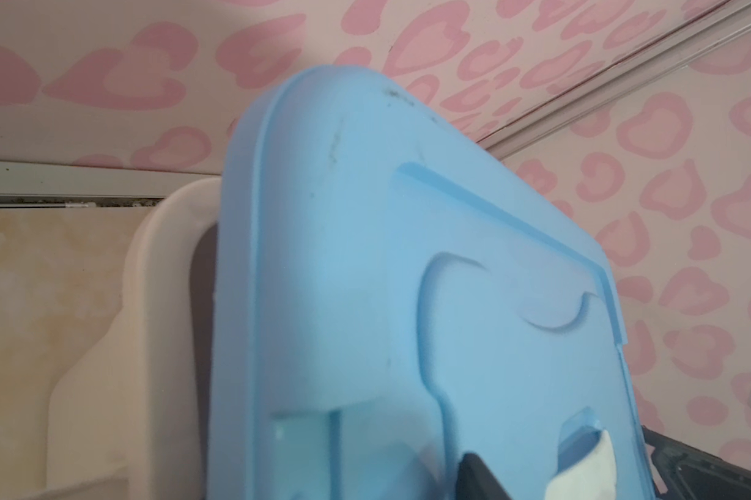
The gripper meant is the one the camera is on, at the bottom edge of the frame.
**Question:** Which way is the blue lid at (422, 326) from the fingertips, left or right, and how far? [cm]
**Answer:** 1.8 cm to the right.

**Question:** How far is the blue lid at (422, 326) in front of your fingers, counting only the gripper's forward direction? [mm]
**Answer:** 17 mm.

